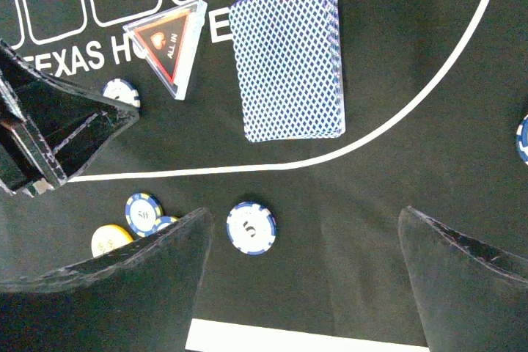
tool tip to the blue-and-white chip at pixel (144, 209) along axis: 7.0 cm
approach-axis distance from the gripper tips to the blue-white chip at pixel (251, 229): 3.9 cm
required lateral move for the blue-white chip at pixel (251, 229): left
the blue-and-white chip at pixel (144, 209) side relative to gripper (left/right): left
